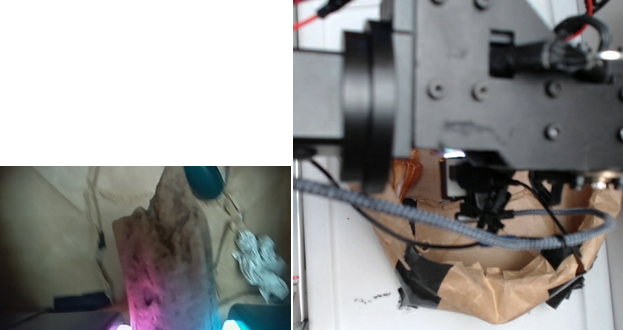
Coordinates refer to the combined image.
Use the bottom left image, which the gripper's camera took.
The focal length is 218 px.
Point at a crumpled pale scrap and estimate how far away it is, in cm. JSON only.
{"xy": [261, 257], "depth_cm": 16.9}
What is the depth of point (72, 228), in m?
0.167
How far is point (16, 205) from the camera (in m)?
0.156
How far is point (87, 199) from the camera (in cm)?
16.4
